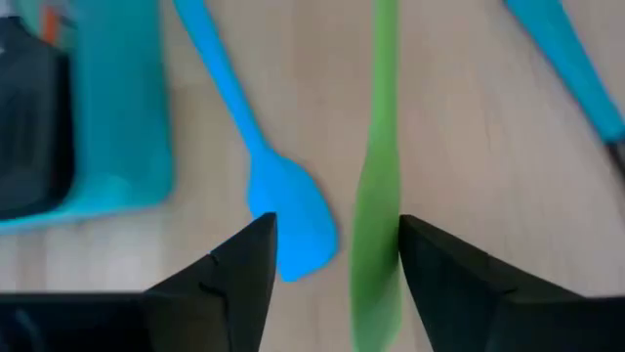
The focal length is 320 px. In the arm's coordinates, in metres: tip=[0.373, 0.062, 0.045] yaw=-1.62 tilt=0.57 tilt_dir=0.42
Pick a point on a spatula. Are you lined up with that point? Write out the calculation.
Spatula: pixel (283, 192)
Where the gripper would land: (361, 226)
Error right in the image ≈ -0.042 m
Error up in the image ≈ 0.018 m
Image right, in the arm's axes = (cos(yaw), sin(yaw)) = (cos(-1.62), sin(-1.62)) = (-0.049, -0.999)
Image up, in the arm's axes = (-sin(yaw), cos(yaw)) = (0.999, -0.049)
Move = error right × image right + error up × image up = -0.042 × (-0.049, -0.999) + 0.018 × (0.999, -0.049) = (0.020, 0.041) m
Goal = tip + move = (0.373, 0.062) + (0.020, 0.041) = (0.393, 0.103) m
Distance to move = √(0.020² + 0.041²) = 0.046 m
Lined up (within 0.02 m)? 0.046 ≥ 0.02, so no
